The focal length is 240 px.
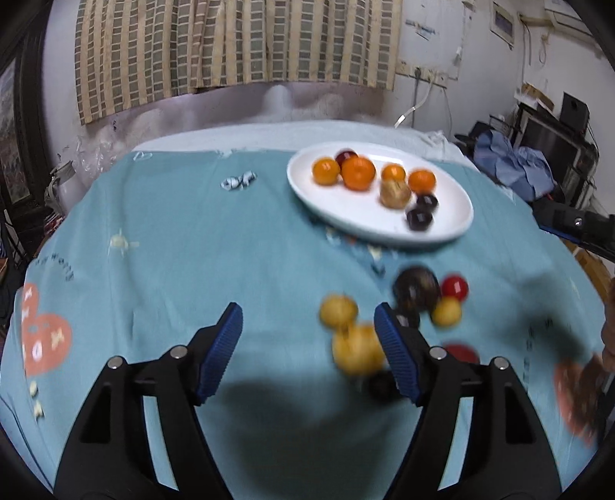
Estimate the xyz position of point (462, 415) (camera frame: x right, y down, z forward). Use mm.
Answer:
(114, 125, 109)

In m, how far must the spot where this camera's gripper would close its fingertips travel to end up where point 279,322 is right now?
0.051

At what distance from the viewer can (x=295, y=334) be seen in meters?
0.164

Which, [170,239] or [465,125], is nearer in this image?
[170,239]

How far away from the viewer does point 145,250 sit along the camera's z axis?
0.211 metres

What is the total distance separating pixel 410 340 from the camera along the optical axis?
7.8cm

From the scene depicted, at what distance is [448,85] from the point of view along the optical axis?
0.891 m

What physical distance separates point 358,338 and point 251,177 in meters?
0.262

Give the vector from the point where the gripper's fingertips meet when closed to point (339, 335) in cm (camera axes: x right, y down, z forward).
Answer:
(2.1, 2.4, 1.4)

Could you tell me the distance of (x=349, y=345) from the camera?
131mm

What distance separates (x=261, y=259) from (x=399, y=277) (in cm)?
12.4

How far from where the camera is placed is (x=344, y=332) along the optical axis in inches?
5.65

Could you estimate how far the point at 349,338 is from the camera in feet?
0.442

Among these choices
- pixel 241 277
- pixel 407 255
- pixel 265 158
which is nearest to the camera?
pixel 241 277

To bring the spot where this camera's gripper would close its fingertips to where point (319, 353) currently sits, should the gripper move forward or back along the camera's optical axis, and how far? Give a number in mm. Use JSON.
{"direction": "forward", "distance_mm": 23}

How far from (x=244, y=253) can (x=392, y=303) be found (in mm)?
142

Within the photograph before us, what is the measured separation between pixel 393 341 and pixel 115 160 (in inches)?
51.57

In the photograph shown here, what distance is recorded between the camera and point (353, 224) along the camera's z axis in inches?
8.29

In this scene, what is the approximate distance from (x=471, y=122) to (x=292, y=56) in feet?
3.584

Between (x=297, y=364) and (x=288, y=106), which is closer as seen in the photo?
(x=297, y=364)

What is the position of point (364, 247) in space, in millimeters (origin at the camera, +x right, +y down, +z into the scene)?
(57, 4, 232)

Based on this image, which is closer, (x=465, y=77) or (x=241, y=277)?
(x=241, y=277)

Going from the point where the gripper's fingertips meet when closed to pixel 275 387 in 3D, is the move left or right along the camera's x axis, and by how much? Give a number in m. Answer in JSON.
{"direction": "left", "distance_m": 0.021}

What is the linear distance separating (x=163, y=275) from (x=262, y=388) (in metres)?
0.138

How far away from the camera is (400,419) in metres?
0.116

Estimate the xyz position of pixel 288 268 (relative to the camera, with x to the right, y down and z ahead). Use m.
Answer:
(-0.017, 0.022, 0.209)

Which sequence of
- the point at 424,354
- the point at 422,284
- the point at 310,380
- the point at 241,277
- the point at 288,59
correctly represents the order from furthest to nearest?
the point at 288,59 → the point at 241,277 → the point at 422,284 → the point at 310,380 → the point at 424,354
